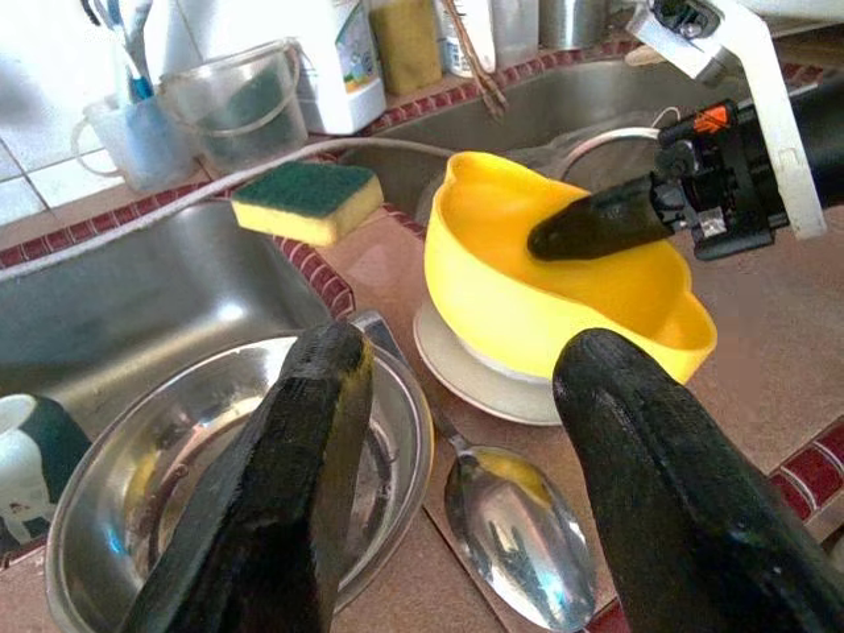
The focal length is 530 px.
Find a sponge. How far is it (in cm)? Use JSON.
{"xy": [309, 203], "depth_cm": 38.3}
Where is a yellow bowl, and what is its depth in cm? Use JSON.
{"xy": [517, 306], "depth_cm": 19.3}
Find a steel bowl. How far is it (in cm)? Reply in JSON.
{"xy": [129, 487], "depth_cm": 22.7}
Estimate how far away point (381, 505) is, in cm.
21.1
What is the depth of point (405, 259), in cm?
35.5
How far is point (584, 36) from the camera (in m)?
0.65
